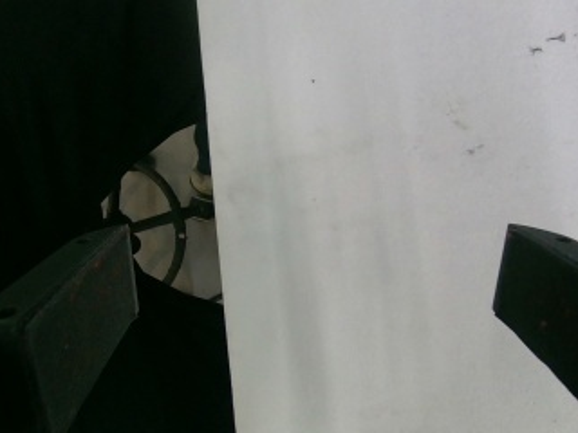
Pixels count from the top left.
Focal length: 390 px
Let me know the depth of the white mat near (x=439, y=181). Use a full sentence.
In this image, the depth of the white mat near (x=439, y=181) is roughly 0.178 metres.
Out of point (x=555, y=251) and point (x=492, y=385), which is closer in? Use a full sentence.
Looking at point (x=555, y=251) and point (x=492, y=385), the camera sits closer to point (x=555, y=251).
What's the distance from my viewpoint to point (x=513, y=166)? Use a full sentence.
From where the picture was taken, point (x=513, y=166) is about 0.174 metres away.
Please tell me the depth of point (x=342, y=31) as seen from the camera. Use a full sentence.
The distance between the camera and point (x=342, y=31) comes out to 0.186 metres.
I want the one farther from the camera, point (x=31, y=211) or point (x=275, y=116). Use a full sentence.
Of the two, point (x=31, y=211) and point (x=275, y=116), the farther is point (x=31, y=211).
What depth would a depth sensor at the camera report for point (x=22, y=101)? Use a full sentence.
The distance between the camera and point (x=22, y=101) comes out to 0.293 metres.
how far apart point (x=22, y=101) and the white mat near (x=439, y=181)
Use a full sentence.
The real-world distance between point (x=22, y=101) and the white mat near (x=439, y=181) is approximately 0.304 metres.
How far is it from point (x=342, y=31) over to point (x=513, y=166)? Use a full sentence.
The direct distance between point (x=342, y=31) and point (x=513, y=166) works out to 0.100 metres.
